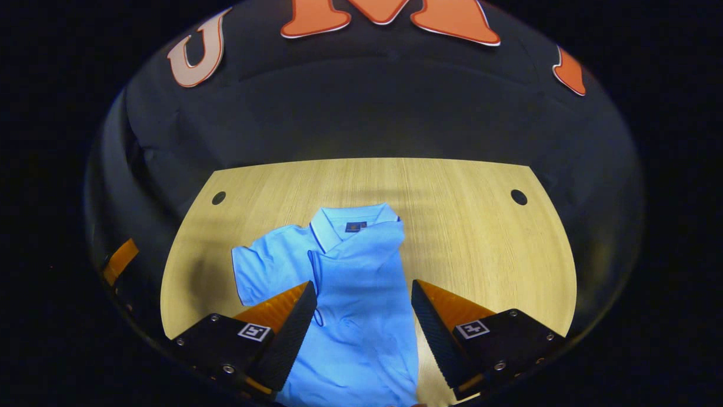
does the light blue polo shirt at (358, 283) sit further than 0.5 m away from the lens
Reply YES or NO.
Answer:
NO
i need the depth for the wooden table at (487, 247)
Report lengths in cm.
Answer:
around 30.4 cm
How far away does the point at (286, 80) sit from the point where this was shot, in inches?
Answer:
around 10.7 in
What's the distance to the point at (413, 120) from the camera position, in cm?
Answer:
around 37.8 cm
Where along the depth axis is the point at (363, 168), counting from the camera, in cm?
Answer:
around 48.7 cm
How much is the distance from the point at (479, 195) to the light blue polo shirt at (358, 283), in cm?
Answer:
around 35.7 cm
